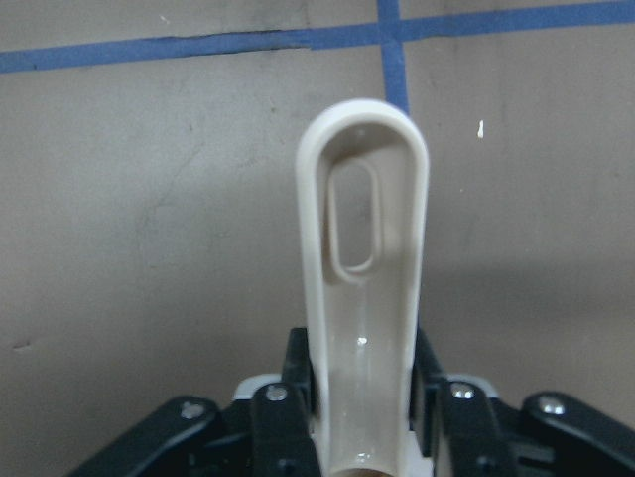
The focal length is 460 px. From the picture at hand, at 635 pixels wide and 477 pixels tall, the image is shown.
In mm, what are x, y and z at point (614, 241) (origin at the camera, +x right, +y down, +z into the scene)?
(136, 2, 217)

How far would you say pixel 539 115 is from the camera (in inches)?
8.42

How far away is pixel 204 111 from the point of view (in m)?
0.218

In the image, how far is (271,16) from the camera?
21.4cm

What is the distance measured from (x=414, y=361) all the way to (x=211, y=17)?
17.8 cm

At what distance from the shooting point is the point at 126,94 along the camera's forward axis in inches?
8.62

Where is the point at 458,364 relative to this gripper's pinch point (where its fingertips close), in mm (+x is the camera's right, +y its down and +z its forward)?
(53, 23, 65)

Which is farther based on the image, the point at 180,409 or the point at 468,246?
the point at 468,246

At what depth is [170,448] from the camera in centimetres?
9.1

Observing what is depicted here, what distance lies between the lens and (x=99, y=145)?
0.726ft

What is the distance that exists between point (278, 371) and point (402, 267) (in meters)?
0.112

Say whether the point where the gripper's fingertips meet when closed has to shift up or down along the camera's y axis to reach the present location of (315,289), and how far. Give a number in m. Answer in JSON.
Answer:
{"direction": "up", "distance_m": 0.024}

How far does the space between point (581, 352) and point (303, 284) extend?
13.8cm

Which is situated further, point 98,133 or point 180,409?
point 98,133

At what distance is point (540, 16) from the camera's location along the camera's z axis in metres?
0.210

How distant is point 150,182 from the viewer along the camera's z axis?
0.222 meters

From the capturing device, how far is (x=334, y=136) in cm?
12.5

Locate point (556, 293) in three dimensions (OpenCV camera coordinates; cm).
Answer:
(11.0, 2.7, 22.0)

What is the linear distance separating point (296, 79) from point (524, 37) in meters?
0.106

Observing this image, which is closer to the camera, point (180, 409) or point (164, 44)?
point (180, 409)

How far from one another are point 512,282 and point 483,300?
16 mm

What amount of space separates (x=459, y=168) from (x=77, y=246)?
0.615ft

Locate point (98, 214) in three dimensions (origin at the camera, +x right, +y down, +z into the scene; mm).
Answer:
(-110, -11, 224)

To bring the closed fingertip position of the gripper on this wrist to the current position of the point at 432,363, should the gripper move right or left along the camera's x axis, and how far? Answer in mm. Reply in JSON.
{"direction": "right", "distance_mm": 18}

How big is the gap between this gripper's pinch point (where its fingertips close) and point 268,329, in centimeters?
7.8
